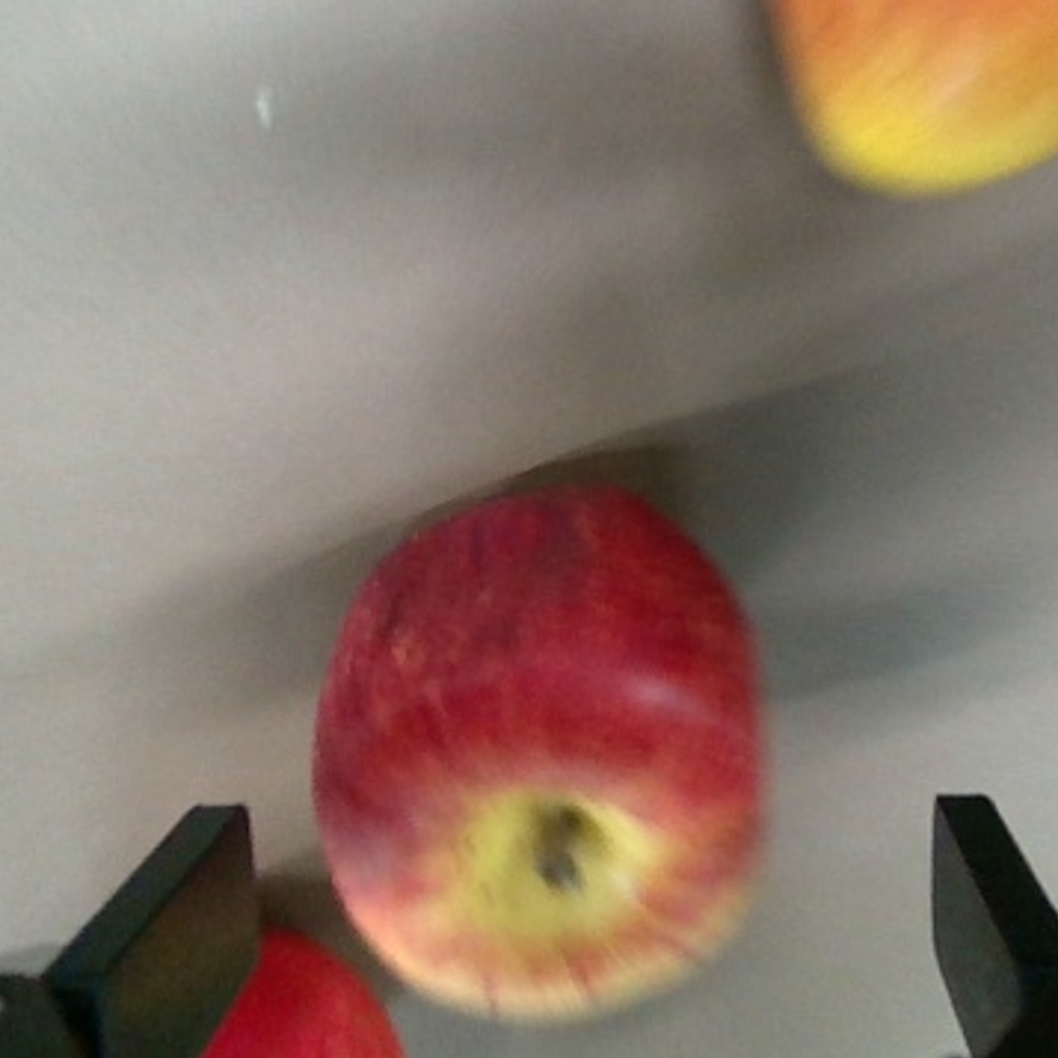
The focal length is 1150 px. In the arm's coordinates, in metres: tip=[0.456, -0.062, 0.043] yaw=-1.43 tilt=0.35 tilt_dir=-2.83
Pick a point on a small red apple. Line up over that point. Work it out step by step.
Small red apple: pixel (303, 1029)
Going straight down, the gripper lands at: (601, 826)
Gap right in the image ≈ -0.057 m
Gap up in the image ≈ -0.066 m
Image right, in the arm's axes = (cos(yaw), sin(yaw)) = (cos(-1.43), sin(-1.43)) = (0.140, -0.990)
Image up, in the arm's axes = (-sin(yaw), cos(yaw)) = (0.990, 0.140)
Move = gap right · image right + gap up · image up = -0.057 · (0.140, -0.990) + (-0.066) · (0.990, 0.140) = (-0.073, 0.047) m
New position = tip + move = (0.456, -0.062) + (-0.073, 0.047) = (0.383, -0.015) m
Distance to move = √((-0.073)² + 0.047²) = 0.087 m
Lined up before the move (within 0.02 m)? 0.087 ≥ 0.02, so no
